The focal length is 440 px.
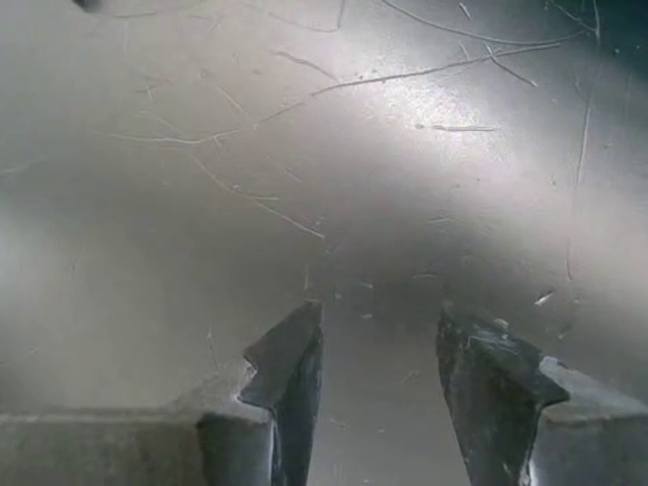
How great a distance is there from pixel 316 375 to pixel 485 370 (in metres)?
0.035

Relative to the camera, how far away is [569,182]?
15.6 centimetres

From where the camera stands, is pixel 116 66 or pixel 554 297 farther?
pixel 116 66

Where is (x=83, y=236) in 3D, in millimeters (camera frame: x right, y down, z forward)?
(-113, -3, 207)

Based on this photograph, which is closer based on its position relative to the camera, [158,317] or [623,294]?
[623,294]

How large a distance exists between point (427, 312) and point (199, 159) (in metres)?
0.116

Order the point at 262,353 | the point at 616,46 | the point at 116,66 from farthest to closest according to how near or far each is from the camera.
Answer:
the point at 116,66 → the point at 616,46 → the point at 262,353

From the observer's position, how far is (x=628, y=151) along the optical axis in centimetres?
15.1

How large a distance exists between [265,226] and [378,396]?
0.084 meters

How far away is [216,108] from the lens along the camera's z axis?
190 millimetres

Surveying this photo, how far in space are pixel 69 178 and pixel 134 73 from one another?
59 mm

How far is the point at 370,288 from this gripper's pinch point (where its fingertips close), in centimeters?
6.6

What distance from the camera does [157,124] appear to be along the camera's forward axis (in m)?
0.197

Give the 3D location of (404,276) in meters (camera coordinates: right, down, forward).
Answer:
(0.032, 0.013, 0.171)

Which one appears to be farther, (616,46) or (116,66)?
(116,66)

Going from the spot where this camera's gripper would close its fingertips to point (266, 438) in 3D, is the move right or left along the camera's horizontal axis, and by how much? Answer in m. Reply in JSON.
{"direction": "left", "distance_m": 0.021}

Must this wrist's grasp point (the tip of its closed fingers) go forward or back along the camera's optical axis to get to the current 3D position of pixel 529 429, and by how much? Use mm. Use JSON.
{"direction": "back", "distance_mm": 49}

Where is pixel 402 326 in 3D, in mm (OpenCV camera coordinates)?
(31, 33, 171)

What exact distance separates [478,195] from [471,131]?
0.080 feet

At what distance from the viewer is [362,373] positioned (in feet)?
0.574

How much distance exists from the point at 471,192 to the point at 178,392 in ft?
0.497

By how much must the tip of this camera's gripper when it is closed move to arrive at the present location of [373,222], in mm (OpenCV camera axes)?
(6, -27, 65)

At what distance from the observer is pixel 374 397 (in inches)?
6.85

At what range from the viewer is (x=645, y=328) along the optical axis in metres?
0.150

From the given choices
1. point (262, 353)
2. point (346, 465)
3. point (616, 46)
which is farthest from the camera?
point (346, 465)

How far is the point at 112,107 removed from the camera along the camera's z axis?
20.3 centimetres

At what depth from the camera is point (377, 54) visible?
173mm
